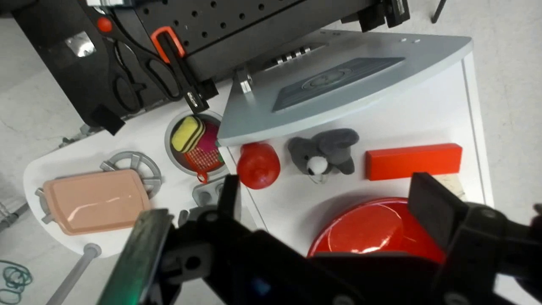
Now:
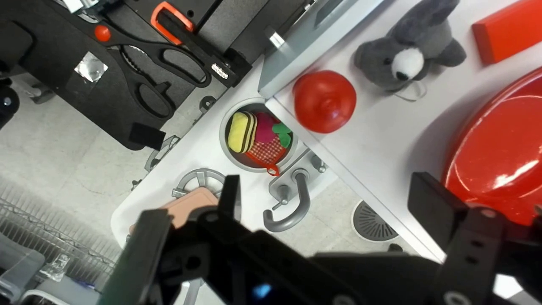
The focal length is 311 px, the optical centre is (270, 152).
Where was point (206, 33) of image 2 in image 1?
[192, 61]
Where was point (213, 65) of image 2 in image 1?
[189, 93]
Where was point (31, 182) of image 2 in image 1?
out of view
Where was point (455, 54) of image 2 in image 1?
[348, 168]
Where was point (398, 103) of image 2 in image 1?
[307, 180]
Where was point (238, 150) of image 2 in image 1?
[178, 148]
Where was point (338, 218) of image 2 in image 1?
hidden
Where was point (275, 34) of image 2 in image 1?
[246, 82]
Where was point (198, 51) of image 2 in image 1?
[182, 77]
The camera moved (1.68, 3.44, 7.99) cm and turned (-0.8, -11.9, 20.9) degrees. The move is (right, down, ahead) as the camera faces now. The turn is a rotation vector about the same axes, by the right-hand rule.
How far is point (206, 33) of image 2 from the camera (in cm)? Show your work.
In image 1: (192, 61)
Lens distortion: small
Without the rotation = (192, 61) rotated by (0.8, 11.9, -20.9) degrees = (230, 81)
Shift in y = 81 - 33 = 48 px
Pixels from centre = 81 - 152 = -71 px
Depth = (focal length · move down - pixels from centre · move ahead) / shift = (311 · 3.44 - (-71) · 7.99) / 48 = (1069.84 - (-567.29)) / 48 = 1637.13 / 48 = 34.1 cm
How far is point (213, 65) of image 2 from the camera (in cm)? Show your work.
In image 1: (189, 93)
Lens distortion: small
Without the rotation = (189, 93) rotated by (0.8, 11.9, -20.9) degrees = (238, 111)
Shift in y = 111 - 65 = 46 px
Pixels from centre = 111 - 152 = -41 px
Depth = (focal length · move down - pixels from centre · move ahead) / shift = (311 · 3.44 - (-41) · 7.99) / 46 = (1069.84 - (-327.59)) / 46 = 1397.43 / 46 = 30.4 cm
